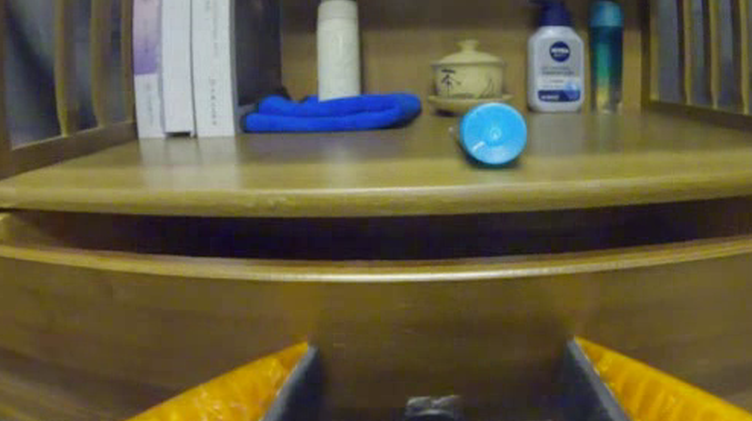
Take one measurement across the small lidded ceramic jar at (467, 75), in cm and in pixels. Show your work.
True size ≈ 7.7 cm
Edges: (431, 88), (504, 63)
Size in the image = sqrt((504 - 431)^2 + (88 - 63)^2) = 77 px
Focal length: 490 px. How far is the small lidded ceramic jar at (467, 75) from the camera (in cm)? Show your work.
Depth = focal length * true size / size in the image = 490 * 7.7 / 77 = 49.0 cm
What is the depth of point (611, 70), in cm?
52.8
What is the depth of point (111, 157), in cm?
29.2
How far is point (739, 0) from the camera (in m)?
0.334
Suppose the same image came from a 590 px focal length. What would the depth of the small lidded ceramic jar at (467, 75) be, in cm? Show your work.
Depth = focal length * true size / size in the image = 590 * 7.7 / 77 = 59.0 cm
